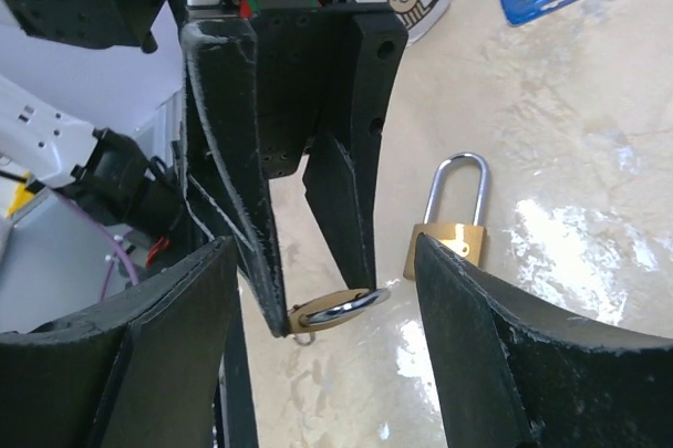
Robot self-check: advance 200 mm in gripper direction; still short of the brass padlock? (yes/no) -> no
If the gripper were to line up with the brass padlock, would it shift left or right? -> right
